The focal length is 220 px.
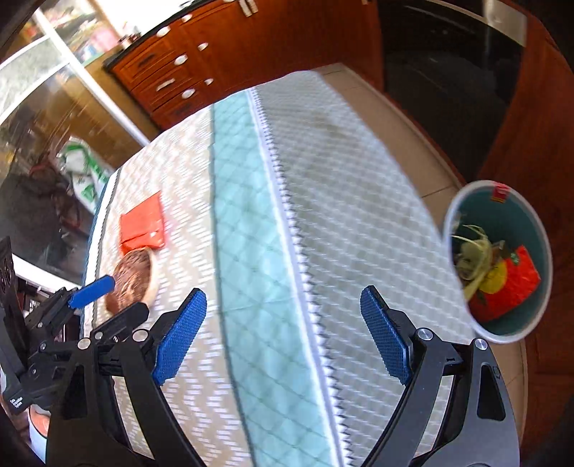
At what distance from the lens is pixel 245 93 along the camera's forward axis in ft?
1.23

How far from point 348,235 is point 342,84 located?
4.142ft

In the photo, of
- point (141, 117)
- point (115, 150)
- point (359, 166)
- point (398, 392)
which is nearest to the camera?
point (398, 392)

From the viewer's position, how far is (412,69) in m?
0.53

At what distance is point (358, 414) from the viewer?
133mm

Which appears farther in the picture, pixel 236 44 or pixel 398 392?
pixel 236 44

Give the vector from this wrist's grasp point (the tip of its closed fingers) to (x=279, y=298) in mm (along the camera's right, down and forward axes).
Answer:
(-5, 25, 68)

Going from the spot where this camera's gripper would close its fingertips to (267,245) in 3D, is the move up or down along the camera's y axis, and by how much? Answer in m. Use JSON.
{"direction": "up", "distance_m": 0.022}

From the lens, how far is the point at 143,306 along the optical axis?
0.461 ft

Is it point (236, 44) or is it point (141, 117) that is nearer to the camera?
point (236, 44)

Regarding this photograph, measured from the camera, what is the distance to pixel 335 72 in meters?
1.14

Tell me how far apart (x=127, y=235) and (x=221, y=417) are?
263 millimetres

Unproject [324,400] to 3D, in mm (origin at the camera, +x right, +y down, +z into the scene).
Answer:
(35, 145, 147)

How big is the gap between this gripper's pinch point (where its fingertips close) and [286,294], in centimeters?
7.2

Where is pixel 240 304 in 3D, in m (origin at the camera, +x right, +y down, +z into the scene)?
(-0.042, 0.071, 0.207)

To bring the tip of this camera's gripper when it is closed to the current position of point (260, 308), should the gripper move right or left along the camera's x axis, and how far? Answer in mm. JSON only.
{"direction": "left", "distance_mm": 23}

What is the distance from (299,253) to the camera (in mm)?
212

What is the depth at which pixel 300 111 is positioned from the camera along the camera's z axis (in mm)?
298

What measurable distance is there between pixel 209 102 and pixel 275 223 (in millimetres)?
1318

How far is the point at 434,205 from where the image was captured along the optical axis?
0.66 m

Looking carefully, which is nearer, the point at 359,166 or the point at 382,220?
the point at 382,220

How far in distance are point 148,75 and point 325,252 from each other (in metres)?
1.40

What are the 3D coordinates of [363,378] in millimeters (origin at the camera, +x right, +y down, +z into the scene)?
(67, 123, 147)

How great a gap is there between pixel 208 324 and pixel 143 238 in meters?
0.15

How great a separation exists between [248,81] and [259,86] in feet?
3.25

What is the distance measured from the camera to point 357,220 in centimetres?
20.8

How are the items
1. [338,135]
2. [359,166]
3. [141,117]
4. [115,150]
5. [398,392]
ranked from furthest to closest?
[141,117], [115,150], [338,135], [359,166], [398,392]
